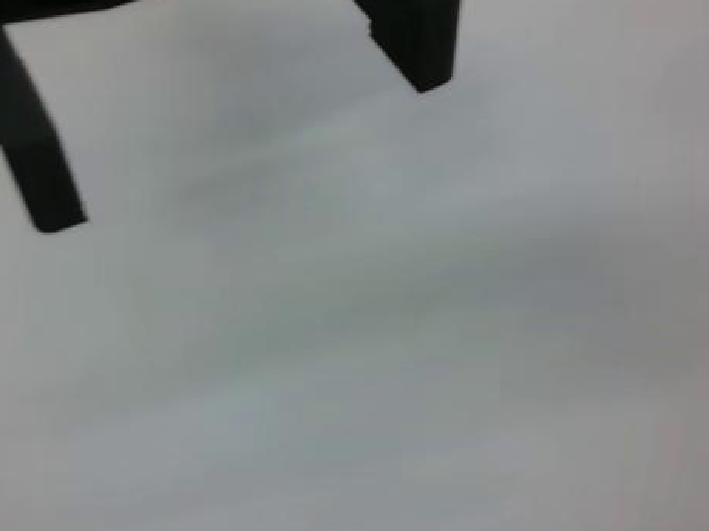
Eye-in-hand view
**i need the depth for the spot at pixel (181, 25)
Report lengths in inches. No need to be exact.**
16

**I need to know which is nearer the camera, the spot at pixel (269, 369) or the spot at pixel (181, 20).**
spot at pixel (269, 369)

**Which is closer to the camera if you compare the spot at pixel (246, 150) and the spot at pixel (334, 391)?**
spot at pixel (334, 391)

**Is it the spot at pixel (558, 334) or the spot at pixel (261, 20) that's farther from the camera?**
spot at pixel (261, 20)

